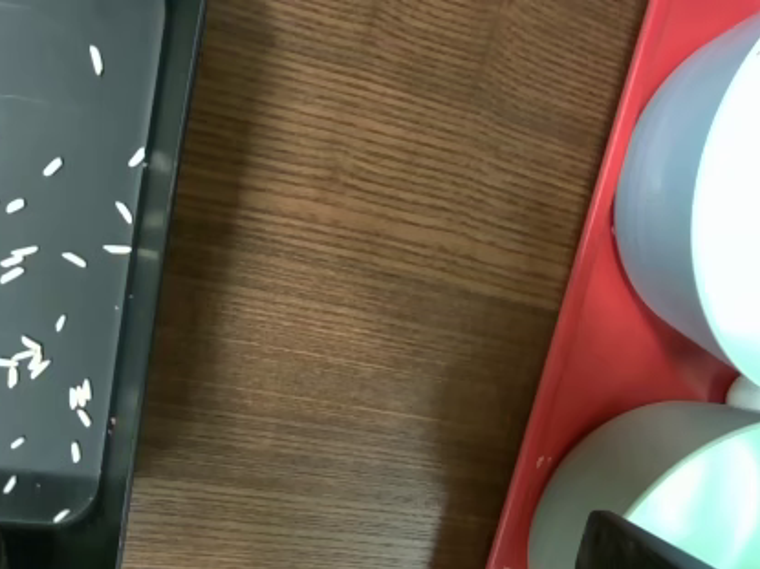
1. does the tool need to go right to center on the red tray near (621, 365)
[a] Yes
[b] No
a
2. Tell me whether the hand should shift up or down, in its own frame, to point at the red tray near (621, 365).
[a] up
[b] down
b
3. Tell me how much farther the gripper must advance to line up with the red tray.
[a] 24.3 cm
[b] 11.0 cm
b
